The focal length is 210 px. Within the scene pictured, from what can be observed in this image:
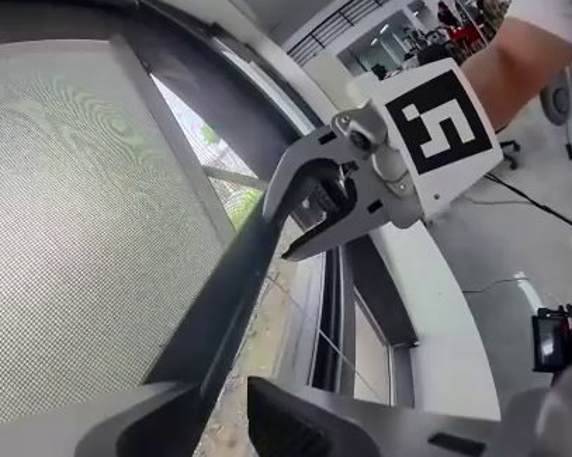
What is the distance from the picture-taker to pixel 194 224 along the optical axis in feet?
1.756

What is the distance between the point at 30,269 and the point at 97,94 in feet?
1.329

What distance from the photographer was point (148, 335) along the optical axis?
0.305 m

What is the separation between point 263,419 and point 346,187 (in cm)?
18.3

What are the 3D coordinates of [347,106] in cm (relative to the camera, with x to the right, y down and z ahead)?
(80.2, -149.7, 261.8)

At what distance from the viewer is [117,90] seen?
38.5 cm

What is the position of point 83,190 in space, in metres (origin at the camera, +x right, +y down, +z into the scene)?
(-0.339, -0.089, 0.267)

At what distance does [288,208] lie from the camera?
216mm

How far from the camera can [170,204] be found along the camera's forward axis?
471 millimetres

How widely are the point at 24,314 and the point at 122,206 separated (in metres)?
0.266

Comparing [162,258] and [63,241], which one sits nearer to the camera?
[63,241]

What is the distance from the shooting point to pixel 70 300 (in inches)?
7.79

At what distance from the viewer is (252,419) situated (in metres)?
0.074

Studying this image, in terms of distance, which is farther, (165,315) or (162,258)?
(162,258)

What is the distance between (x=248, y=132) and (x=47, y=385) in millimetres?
647

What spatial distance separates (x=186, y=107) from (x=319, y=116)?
260.4 cm

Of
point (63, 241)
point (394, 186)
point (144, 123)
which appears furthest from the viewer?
point (144, 123)

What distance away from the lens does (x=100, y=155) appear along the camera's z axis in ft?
1.035

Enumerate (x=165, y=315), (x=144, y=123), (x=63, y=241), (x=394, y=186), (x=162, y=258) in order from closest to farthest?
(x=394, y=186)
(x=63, y=241)
(x=165, y=315)
(x=162, y=258)
(x=144, y=123)

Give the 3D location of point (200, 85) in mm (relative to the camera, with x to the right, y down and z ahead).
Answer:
(-186, -370, 474)

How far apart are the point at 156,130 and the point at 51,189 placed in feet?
1.105

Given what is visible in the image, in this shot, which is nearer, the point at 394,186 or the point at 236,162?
the point at 394,186

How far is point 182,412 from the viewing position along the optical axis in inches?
2.37
